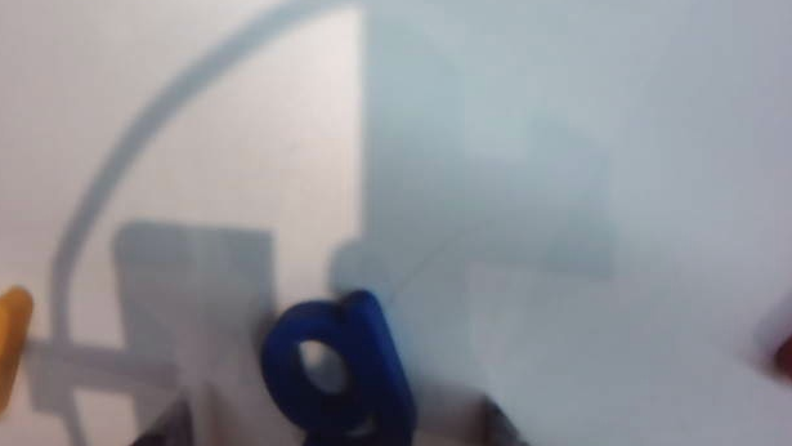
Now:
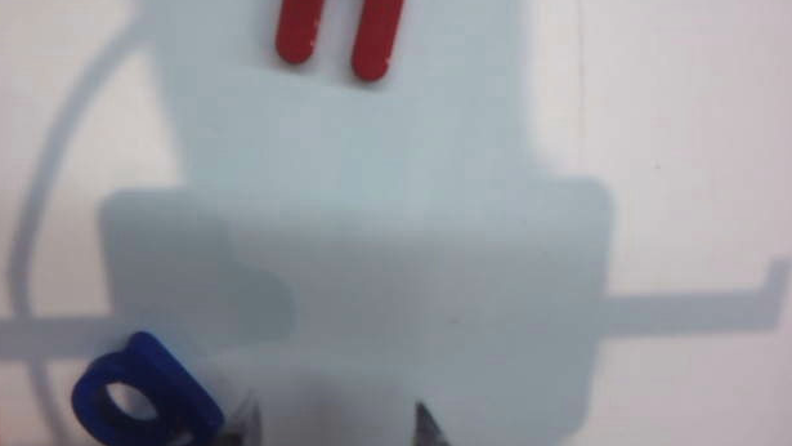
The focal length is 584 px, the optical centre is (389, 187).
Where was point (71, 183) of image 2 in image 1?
[456, 361]
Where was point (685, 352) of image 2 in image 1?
out of view
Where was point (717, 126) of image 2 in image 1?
out of view
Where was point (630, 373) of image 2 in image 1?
out of view
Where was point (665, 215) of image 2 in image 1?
out of view
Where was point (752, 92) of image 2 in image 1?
out of view
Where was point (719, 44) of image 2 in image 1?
out of view
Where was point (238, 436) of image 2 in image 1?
on the gripper
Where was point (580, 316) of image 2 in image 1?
out of view
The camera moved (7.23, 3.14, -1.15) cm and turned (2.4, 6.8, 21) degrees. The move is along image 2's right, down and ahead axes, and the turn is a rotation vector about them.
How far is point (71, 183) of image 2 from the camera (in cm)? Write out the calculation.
In image 1: (456, 361)
Lens distortion: small
Without the rotation = (456, 361) rotated by (-2.4, -6.8, -21) degrees = (451, 362)
Disparity in x = 451 - 71 = 380 px
Pixels from centre = 451 - 389 = 62 px
Depth = (focal length * move right - pixels from centre * move ahead) / disparity = (584 * 7.23 - 62 * (-1.15)) / 380 = (4222.32 - (-71.3)) / 380 = 4293.62 / 380 = 11.3 cm
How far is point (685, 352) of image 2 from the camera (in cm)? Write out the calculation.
In image 1: out of view, so can't triangulate
Estimated depth ~ 13.7 cm
